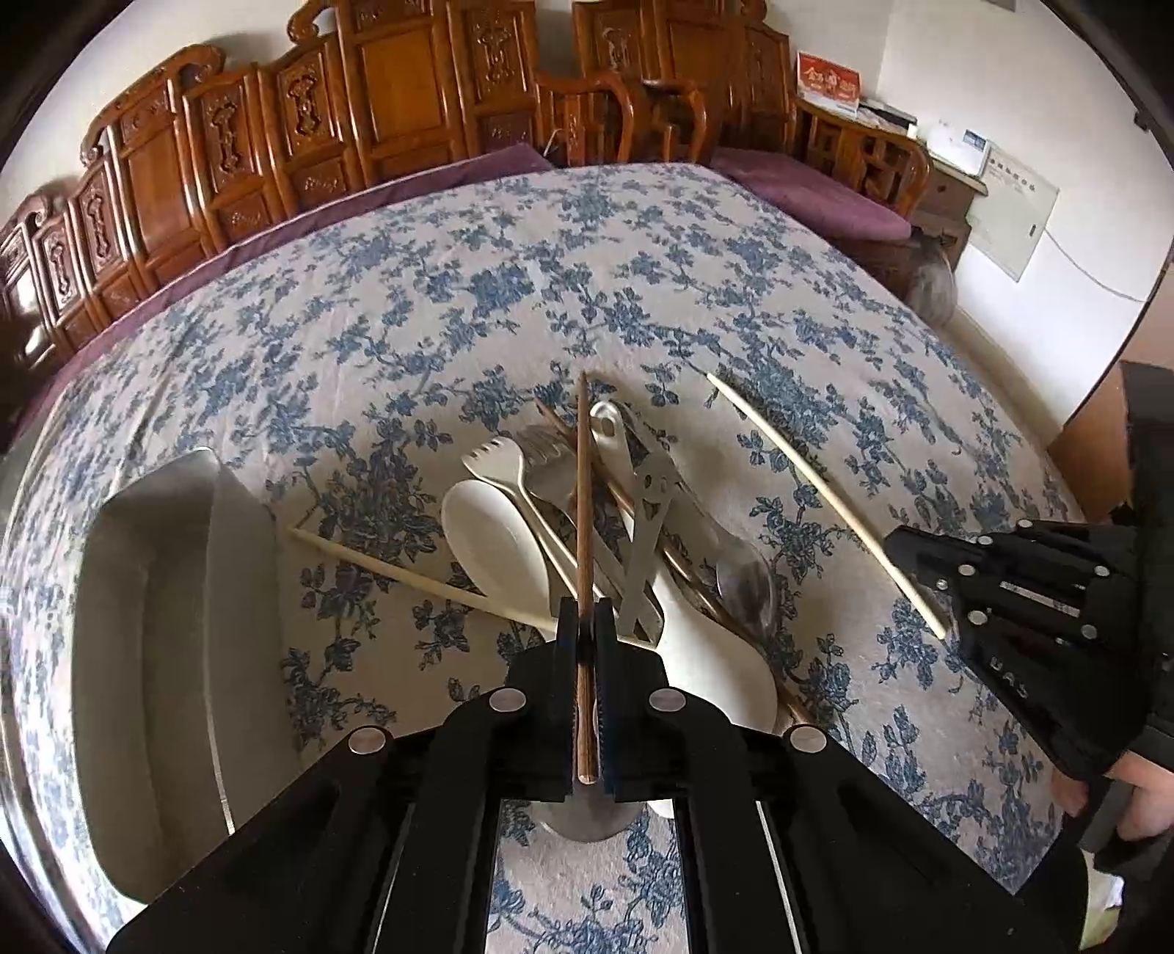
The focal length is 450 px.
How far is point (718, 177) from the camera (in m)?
0.49
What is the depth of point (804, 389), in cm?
25.1
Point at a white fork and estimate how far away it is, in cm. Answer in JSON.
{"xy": [505, 463], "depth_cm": 19.3}
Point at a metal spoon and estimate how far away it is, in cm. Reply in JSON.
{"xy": [747, 583], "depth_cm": 18.5}
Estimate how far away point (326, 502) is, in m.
0.21
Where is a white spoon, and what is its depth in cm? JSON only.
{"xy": [497, 545], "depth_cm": 18.2}
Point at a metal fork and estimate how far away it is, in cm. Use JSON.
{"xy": [546, 459], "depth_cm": 20.2}
